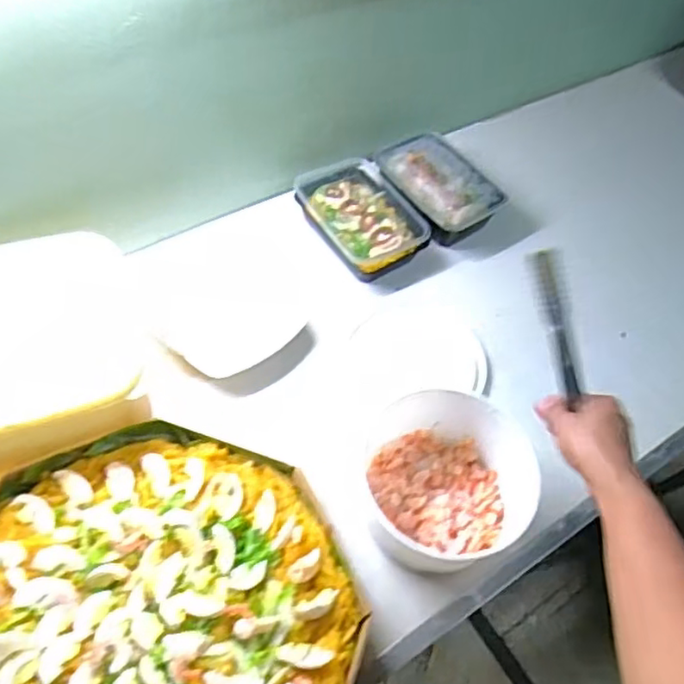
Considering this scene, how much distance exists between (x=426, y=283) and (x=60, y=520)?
1.644 feet

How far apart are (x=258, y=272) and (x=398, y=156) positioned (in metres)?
0.265

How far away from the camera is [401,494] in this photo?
619 mm

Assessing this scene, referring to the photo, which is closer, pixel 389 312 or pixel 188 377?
pixel 188 377

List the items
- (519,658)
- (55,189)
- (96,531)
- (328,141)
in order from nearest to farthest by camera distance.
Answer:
(96,531), (55,189), (328,141), (519,658)

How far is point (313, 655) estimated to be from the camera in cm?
51.2

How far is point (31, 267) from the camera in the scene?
675 millimetres

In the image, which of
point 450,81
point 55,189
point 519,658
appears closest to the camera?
point 55,189

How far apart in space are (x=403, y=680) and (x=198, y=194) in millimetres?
964

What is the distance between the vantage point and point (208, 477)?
0.592 m

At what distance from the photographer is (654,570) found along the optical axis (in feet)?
1.339

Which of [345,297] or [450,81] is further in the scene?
[450,81]

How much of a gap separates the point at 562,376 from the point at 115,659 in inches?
17.54

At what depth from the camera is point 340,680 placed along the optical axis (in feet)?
1.694

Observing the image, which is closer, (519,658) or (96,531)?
(96,531)

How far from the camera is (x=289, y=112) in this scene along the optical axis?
2.662ft

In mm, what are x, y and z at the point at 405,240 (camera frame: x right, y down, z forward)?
(82, -131, 802)

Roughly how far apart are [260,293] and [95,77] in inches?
11.65

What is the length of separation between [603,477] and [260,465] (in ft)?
1.037

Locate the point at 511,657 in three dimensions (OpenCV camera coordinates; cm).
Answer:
(33.1, 61.6, 121.1)

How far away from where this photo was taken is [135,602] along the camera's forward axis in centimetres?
52.8

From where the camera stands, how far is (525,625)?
1.244 meters

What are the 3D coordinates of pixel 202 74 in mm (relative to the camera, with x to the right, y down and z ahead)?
(-152, -290, 674)
